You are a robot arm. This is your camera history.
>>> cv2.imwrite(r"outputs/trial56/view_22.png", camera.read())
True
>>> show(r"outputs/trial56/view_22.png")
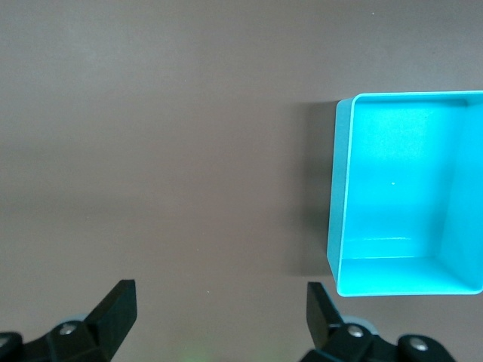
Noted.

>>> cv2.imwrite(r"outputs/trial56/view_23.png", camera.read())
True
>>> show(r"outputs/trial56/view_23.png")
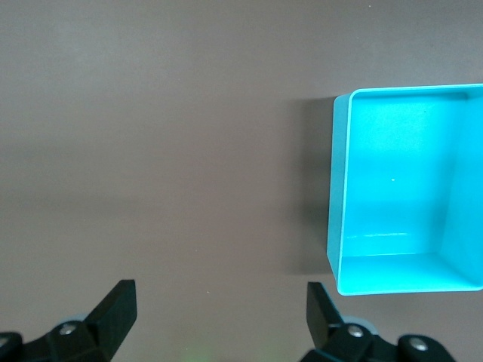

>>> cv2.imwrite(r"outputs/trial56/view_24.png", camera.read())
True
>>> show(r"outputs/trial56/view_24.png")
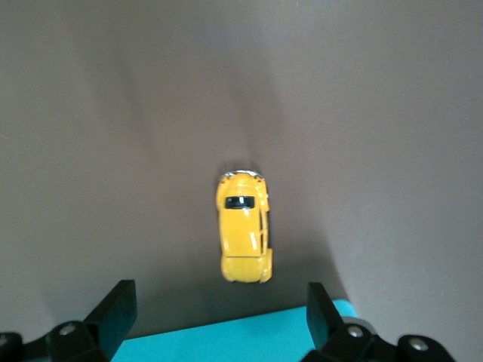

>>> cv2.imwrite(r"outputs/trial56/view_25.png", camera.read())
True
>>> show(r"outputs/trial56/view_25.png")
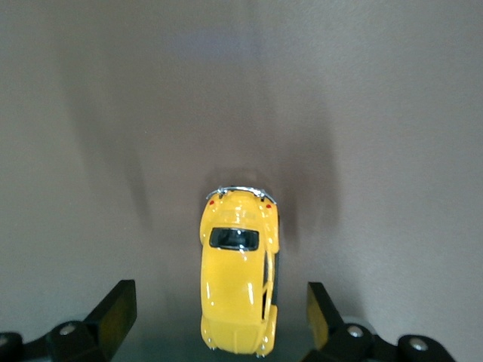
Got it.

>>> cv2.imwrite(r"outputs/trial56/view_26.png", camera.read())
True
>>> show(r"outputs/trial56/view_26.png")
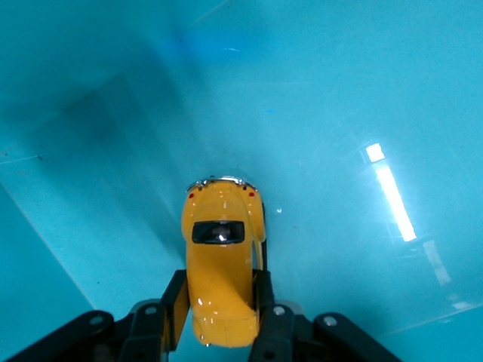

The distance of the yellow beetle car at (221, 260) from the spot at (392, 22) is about 0.14m.
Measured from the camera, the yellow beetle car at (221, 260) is 0.14m away.
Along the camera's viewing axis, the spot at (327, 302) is 0.19m out.
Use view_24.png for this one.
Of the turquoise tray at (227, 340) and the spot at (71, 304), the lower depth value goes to the turquoise tray at (227, 340).
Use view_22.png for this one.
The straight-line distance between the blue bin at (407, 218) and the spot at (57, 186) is 0.65m.
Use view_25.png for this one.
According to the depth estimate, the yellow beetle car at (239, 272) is 0.15m from the camera.
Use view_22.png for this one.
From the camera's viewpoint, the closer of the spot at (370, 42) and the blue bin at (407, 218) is the spot at (370, 42).
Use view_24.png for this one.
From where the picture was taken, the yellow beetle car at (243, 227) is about 0.25m away.
